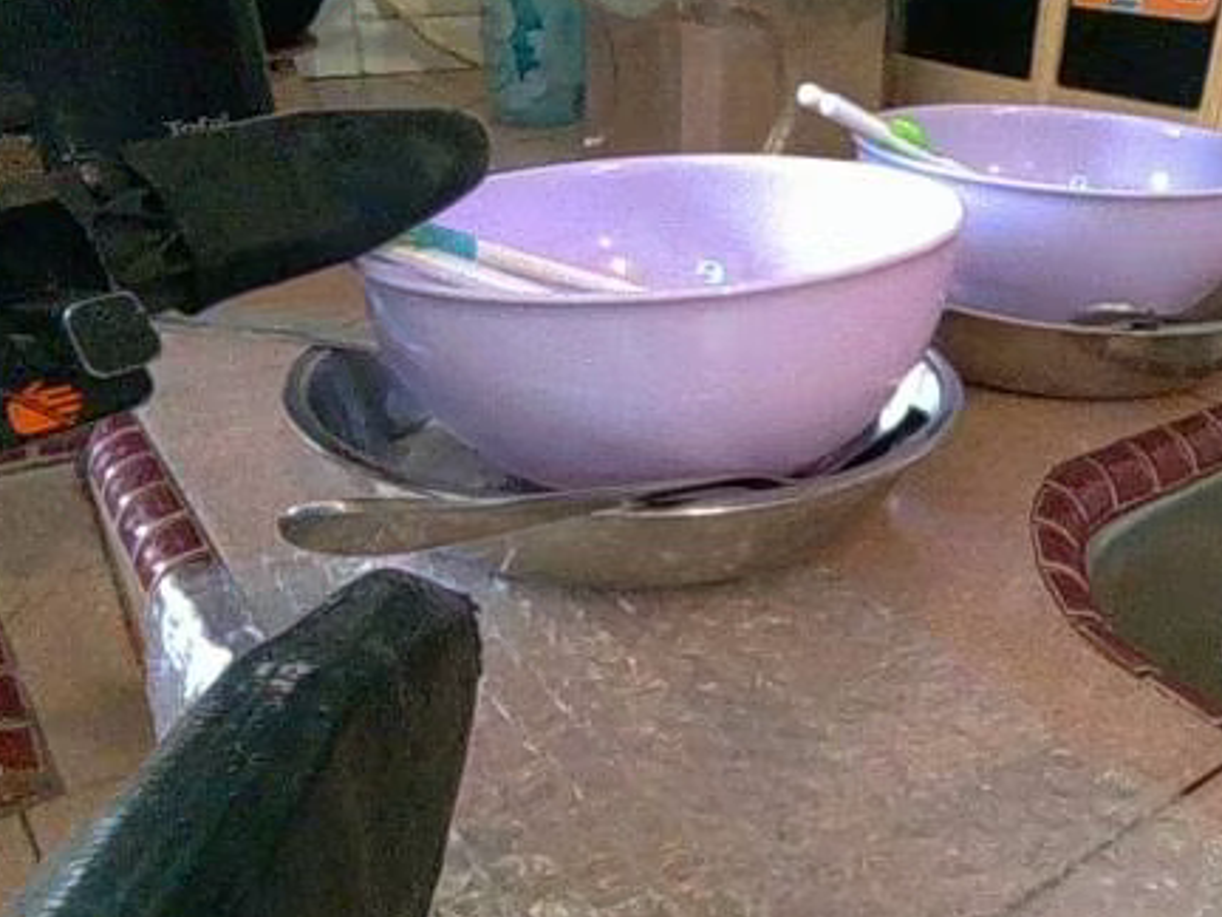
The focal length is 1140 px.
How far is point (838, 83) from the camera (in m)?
0.482
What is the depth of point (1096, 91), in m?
0.464
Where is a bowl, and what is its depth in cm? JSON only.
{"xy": [824, 278], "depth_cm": 21.3}
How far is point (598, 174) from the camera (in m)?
0.322
